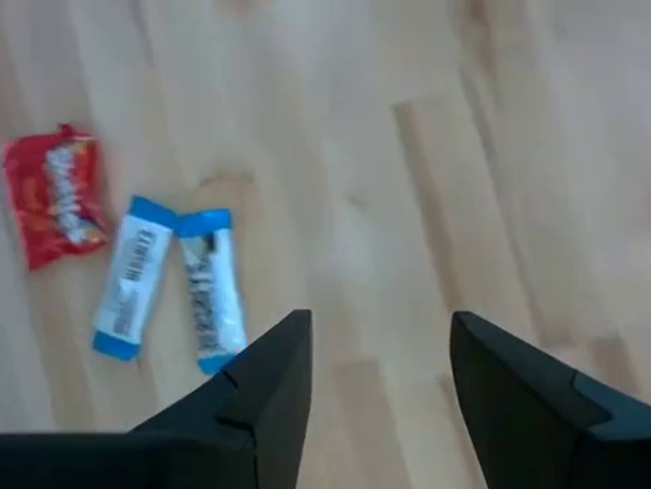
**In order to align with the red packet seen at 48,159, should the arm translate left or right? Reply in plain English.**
From the hand's current position, the red packet seen at 48,159 is to the left.

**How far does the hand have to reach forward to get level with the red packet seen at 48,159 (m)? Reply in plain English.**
Moving straight along its axis, the tool tip reaches the level of the red packet seen at 48,159 after 0.186 meters.

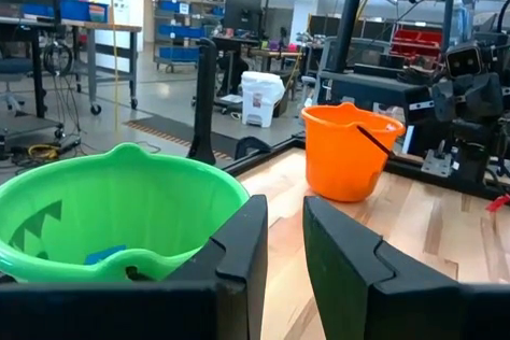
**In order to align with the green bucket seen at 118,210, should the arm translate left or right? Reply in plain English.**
From the hand's current position, the green bucket seen at 118,210 is to the left.

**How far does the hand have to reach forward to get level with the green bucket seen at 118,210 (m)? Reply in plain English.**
Moving straight along its axis, the tool tip reaches the level of the green bucket seen at 118,210 after 0.159 meters.

